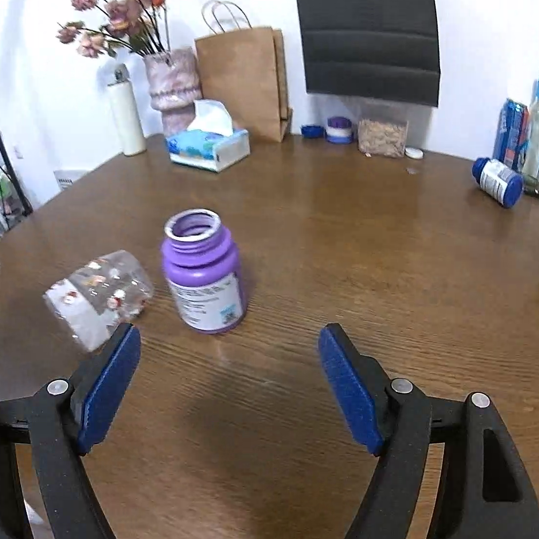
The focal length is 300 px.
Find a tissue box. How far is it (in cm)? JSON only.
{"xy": [211, 151], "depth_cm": 51.1}
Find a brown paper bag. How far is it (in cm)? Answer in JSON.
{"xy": [240, 63], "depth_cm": 57.1}
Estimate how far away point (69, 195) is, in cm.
57.2
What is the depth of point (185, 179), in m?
0.534
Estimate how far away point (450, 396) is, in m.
0.168
